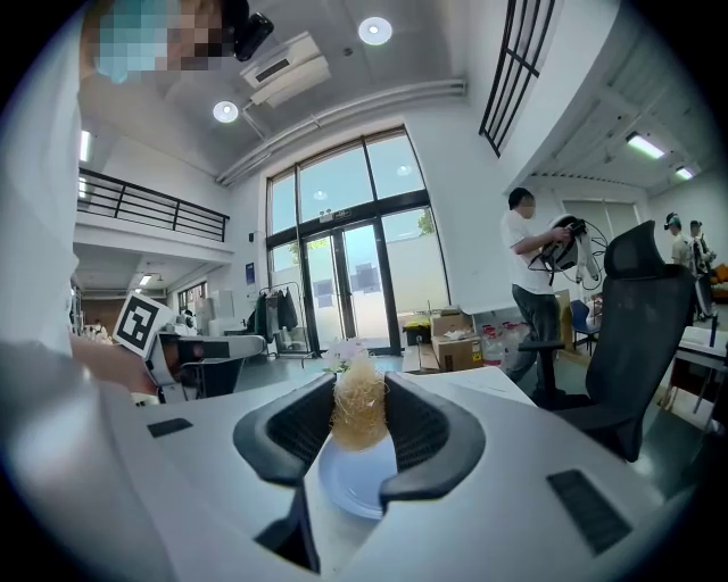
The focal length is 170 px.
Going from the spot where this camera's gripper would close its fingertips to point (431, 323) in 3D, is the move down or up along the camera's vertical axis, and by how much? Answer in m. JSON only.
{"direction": "down", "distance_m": 0.420}

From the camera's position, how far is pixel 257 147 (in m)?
2.829

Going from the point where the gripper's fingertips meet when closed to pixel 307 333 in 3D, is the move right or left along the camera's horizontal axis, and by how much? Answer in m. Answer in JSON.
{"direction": "left", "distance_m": 1.026}

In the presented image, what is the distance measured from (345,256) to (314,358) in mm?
1953

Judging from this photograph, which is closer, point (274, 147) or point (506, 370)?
point (506, 370)

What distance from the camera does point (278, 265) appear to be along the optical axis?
11.217 feet

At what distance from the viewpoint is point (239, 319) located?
335.0 cm

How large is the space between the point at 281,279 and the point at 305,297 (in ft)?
2.377

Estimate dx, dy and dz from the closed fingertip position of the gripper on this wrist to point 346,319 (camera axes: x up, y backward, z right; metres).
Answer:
(-0.529, -2.840, -0.256)

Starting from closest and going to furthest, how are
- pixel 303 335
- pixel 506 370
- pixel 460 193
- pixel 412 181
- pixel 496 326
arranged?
pixel 506 370, pixel 496 326, pixel 460 193, pixel 412 181, pixel 303 335

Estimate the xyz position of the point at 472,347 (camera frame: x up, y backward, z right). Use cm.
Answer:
(-61.6, -150.6, 112.9)

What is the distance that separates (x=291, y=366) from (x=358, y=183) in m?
3.506

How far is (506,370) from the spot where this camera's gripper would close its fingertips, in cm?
212.8

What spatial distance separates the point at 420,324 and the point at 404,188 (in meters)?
2.322

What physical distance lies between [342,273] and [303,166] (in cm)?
272.7

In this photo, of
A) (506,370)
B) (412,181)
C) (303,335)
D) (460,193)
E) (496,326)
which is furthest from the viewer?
(303,335)

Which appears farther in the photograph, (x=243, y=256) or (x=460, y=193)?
(x=243, y=256)

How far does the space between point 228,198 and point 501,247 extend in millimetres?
6032

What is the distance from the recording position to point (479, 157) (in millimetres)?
2040

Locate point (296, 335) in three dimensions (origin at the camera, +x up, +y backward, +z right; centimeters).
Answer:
(-100.5, -329.6, -132.7)

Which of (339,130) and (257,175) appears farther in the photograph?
(257,175)

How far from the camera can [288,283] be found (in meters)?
3.189

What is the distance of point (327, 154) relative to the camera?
314.4 cm

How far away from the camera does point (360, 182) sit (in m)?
2.950

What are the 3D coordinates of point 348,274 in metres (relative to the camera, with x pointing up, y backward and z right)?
(0.215, -2.970, -0.223)

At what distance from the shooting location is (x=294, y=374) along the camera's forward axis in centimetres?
226.3

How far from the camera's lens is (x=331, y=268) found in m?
3.063
